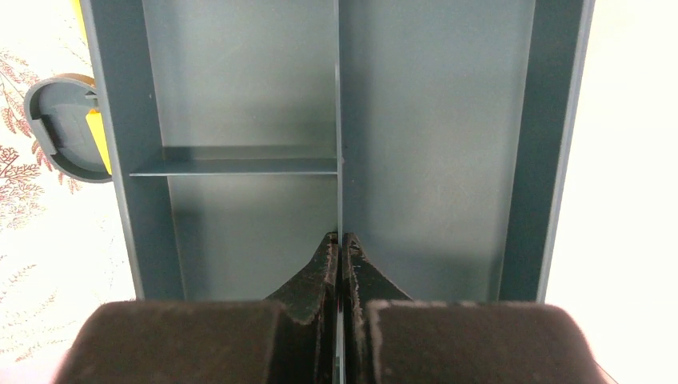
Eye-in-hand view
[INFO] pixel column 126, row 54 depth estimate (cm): 11.9
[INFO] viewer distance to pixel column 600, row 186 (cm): 32.3
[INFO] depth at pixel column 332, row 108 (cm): 14.0
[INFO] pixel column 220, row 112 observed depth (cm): 13.7
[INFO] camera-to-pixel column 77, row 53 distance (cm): 22.0
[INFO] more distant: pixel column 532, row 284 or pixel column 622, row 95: pixel column 622, row 95
